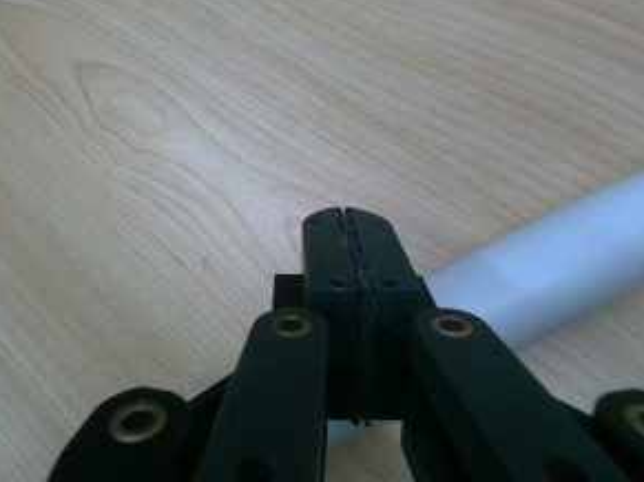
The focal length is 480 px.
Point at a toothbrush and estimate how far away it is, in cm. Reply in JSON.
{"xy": [609, 244], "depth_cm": 11.7}
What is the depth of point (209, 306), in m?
0.132
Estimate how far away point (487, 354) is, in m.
0.064
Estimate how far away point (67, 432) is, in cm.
12.2
